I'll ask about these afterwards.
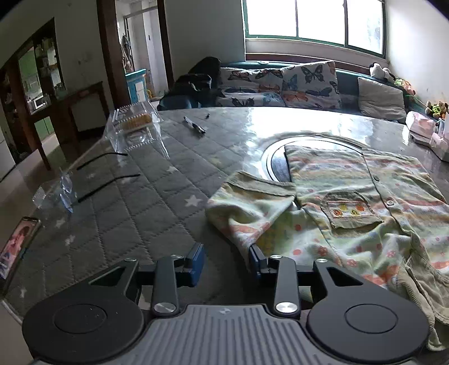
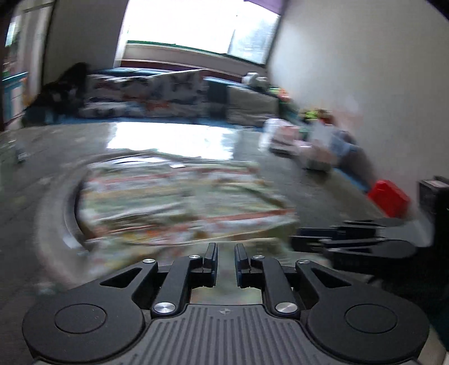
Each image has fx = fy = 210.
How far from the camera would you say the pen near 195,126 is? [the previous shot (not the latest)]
Approximately 49.0 cm

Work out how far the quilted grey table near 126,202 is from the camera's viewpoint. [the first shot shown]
Approximately 30.1 cm

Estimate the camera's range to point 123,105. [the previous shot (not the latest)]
Approximately 227.2 cm

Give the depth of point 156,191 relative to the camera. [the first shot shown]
Approximately 31.6 cm

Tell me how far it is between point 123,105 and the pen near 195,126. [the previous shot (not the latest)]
Approximately 239.8 cm

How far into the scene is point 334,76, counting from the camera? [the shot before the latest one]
Approximately 155.0 cm

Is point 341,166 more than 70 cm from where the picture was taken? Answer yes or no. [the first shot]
No

